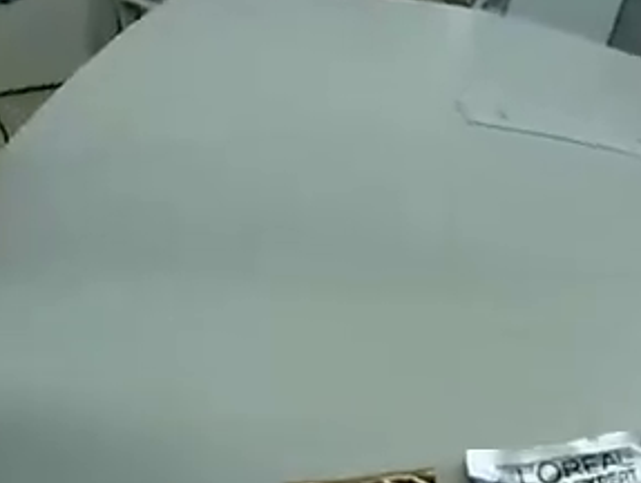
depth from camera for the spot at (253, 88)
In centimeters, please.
46.3 centimeters
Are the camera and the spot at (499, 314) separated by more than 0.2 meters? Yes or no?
yes
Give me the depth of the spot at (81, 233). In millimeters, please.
291 millimeters
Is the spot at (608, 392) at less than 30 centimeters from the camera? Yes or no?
yes
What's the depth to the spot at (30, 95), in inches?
84.6 inches
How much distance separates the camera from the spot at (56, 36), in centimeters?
196.9 centimeters
